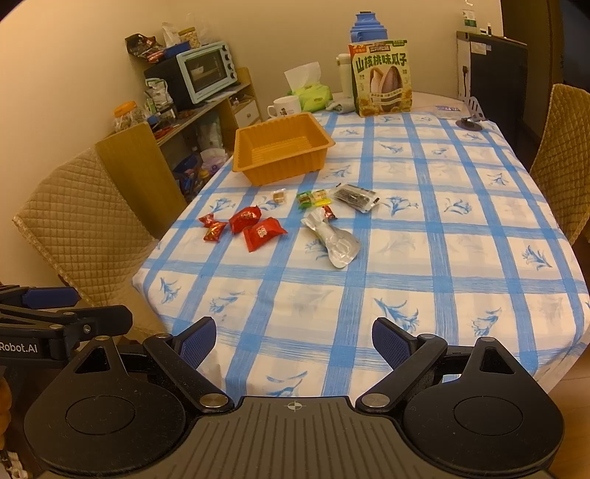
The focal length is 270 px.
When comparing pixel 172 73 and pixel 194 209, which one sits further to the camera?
pixel 172 73

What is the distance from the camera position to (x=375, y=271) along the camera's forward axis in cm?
37.2

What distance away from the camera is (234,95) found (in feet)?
4.789

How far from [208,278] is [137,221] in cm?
86.3

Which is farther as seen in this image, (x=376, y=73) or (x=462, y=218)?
(x=376, y=73)

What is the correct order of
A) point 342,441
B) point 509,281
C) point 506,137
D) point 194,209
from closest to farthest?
point 342,441, point 509,281, point 194,209, point 506,137

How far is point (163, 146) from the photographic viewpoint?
138.3cm

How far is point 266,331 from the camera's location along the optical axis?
1.128 ft

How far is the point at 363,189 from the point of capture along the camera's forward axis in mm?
469

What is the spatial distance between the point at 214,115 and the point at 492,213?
1.437 metres

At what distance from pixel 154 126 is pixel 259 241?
107.2 centimetres

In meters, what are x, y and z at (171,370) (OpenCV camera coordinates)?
(-0.035, 0.033, 0.067)

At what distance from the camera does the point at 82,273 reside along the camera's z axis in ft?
2.679

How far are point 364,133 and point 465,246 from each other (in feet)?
1.508

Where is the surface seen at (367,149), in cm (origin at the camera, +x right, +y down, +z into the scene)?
(17.9, -25.8, 62.1)

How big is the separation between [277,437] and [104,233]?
115.8 centimetres

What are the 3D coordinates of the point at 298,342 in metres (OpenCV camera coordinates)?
(0.006, 0.106, 0.324)

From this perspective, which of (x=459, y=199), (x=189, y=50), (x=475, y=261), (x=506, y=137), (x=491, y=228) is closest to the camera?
(x=475, y=261)

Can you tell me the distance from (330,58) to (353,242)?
4.537ft

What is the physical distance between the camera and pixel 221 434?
46 mm

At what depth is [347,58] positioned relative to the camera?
825 millimetres

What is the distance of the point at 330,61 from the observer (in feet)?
4.126
